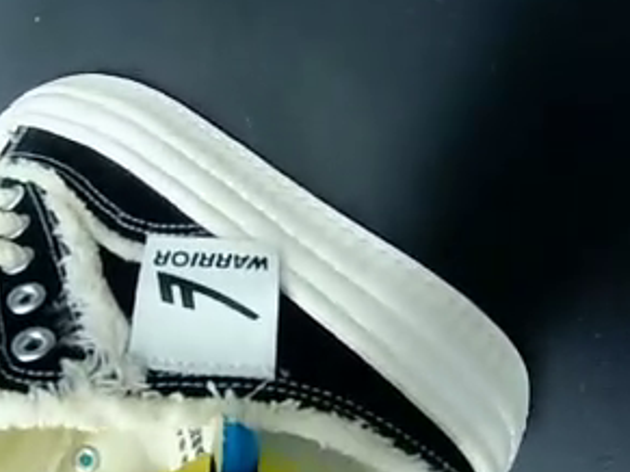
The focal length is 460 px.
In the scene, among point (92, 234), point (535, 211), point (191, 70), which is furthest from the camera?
point (191, 70)

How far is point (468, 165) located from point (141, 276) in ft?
0.281

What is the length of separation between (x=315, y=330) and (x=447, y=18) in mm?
81

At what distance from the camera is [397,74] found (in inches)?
4.17

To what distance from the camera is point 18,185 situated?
0.448 ft

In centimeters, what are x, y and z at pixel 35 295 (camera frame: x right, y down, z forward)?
(-7.4, 1.5, 10.5)

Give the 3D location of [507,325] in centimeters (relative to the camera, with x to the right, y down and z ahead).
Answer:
(5.5, 2.4, 11.9)

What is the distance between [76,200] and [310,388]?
0.295 ft

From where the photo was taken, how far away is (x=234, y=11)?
0.398 ft

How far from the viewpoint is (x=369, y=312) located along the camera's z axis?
0.115 m

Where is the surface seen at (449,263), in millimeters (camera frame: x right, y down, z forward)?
(37, 7, 122)

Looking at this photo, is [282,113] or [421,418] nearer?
[421,418]

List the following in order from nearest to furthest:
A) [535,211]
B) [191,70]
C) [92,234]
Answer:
1. [535,211]
2. [92,234]
3. [191,70]

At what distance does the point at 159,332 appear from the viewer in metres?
0.101

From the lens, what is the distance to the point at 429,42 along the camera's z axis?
0.097 metres

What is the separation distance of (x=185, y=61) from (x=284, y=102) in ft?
0.138

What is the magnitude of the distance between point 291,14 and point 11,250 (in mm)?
106

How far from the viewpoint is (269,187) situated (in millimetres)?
136

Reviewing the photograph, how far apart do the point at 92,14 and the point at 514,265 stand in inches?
6.96

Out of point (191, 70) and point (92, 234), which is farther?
point (191, 70)

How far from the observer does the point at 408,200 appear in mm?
121

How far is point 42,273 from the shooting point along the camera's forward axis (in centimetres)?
11.0
